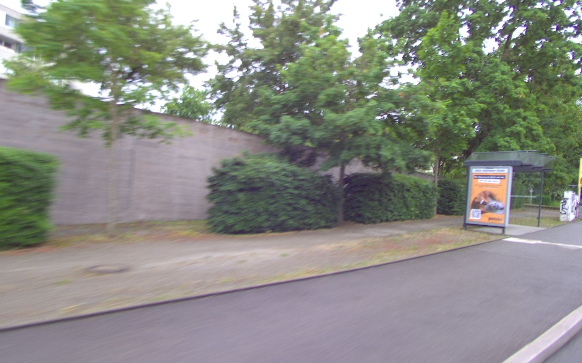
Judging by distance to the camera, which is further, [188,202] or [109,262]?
[188,202]

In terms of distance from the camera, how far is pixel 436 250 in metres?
9.50

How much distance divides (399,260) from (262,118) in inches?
296

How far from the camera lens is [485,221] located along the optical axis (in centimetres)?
1455

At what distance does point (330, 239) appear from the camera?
10461mm

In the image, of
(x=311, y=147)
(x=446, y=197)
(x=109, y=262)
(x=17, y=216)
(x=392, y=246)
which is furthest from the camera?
(x=446, y=197)

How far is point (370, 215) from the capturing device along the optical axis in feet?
48.4

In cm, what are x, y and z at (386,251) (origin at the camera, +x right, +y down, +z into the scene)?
(217, 152, 913)

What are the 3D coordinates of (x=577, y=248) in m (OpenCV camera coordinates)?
(7.59, 1.71, 10.99)

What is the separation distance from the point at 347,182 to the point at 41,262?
11270mm

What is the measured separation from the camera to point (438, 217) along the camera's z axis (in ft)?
61.0

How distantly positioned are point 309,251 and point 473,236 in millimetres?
6358

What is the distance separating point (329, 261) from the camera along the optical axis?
7.14 metres

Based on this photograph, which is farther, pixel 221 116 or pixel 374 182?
pixel 221 116

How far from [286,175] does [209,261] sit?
190 inches

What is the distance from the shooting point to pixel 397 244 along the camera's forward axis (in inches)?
408

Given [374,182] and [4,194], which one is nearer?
[4,194]

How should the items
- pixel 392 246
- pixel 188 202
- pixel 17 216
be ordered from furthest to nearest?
pixel 188 202, pixel 392 246, pixel 17 216

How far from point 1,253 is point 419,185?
14.6m

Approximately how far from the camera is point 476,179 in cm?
1491

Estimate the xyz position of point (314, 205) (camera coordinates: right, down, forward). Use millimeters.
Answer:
(717, 715, 12348)

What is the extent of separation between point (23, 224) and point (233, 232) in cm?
493

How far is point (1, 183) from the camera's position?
681cm
